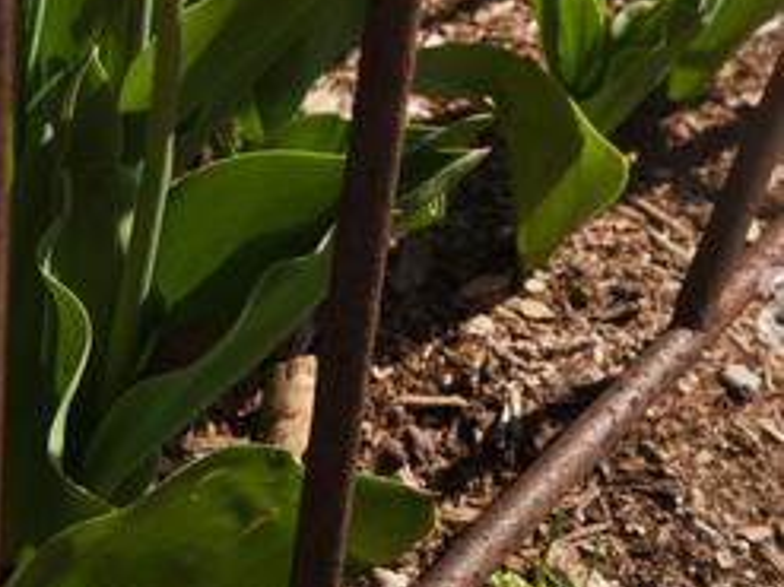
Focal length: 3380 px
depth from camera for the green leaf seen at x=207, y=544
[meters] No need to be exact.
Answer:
0.96 m
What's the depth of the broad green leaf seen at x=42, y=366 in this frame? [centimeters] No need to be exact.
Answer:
100 cm
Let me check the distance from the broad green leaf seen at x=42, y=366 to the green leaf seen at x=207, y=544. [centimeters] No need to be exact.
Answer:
8 cm
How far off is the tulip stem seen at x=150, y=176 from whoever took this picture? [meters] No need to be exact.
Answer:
0.99 m
